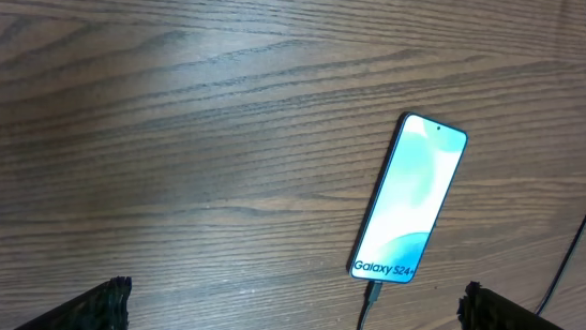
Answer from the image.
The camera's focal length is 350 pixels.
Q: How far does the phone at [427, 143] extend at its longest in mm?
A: 155 mm
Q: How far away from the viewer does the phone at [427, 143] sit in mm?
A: 308 mm
